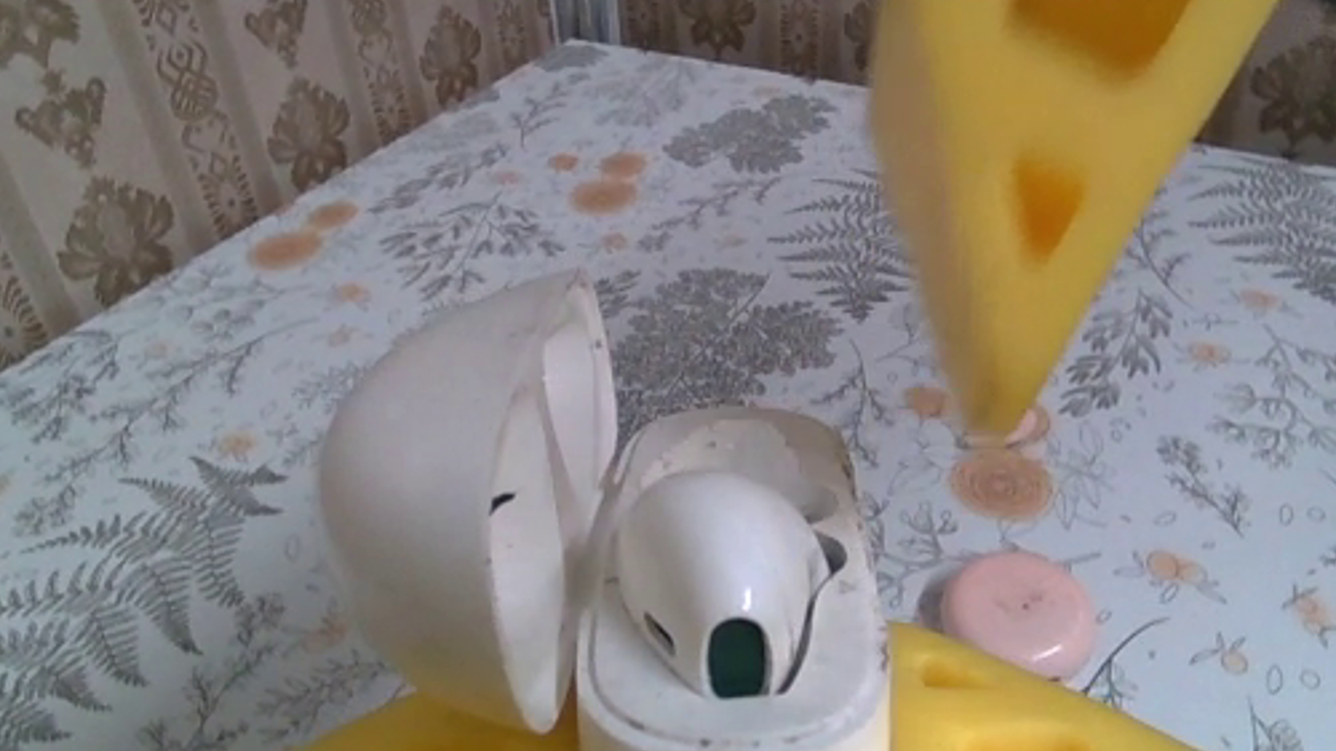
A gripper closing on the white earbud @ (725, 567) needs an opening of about 0.014 m.
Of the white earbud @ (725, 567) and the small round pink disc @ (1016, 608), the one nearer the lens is the white earbud.
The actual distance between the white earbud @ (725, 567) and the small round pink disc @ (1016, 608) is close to 0.301 m.
